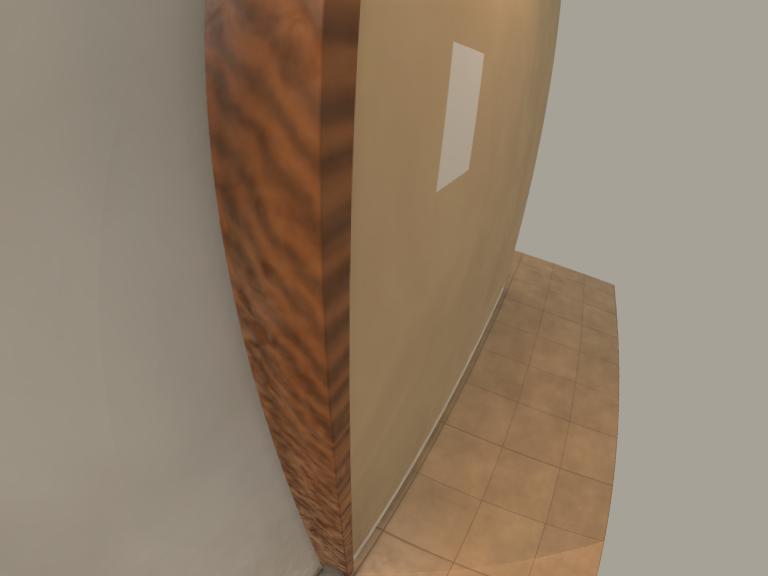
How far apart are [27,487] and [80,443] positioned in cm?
6.2

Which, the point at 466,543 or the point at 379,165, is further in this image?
the point at 466,543

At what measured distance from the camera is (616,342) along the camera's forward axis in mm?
2134

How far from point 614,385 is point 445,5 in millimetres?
2176

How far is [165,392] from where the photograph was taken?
265 millimetres

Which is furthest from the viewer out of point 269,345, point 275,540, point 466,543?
point 466,543

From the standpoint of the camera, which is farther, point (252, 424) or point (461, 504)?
point (461, 504)

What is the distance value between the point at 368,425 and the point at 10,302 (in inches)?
21.56

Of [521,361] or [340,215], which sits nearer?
[340,215]

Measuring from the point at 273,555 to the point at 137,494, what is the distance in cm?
48.1

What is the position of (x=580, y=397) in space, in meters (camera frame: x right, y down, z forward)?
(1.088, 0.607, 1.746)

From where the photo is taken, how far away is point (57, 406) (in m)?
0.17

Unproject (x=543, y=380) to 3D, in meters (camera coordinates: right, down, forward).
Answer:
(0.892, 0.517, 1.853)

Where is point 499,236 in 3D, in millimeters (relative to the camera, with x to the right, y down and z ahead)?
(448, -200, 1350)

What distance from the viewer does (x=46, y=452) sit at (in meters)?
0.16

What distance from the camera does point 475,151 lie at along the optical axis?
2.083 feet

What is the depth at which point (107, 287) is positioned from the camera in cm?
19.4

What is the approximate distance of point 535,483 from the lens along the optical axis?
133.8cm

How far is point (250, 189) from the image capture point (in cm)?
26.6

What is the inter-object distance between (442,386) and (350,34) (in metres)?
1.22

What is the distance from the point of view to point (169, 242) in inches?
9.15

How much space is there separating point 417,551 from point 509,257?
170.8 centimetres

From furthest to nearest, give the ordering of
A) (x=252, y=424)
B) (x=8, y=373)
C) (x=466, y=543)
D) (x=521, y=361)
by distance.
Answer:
(x=521, y=361) > (x=466, y=543) > (x=252, y=424) > (x=8, y=373)
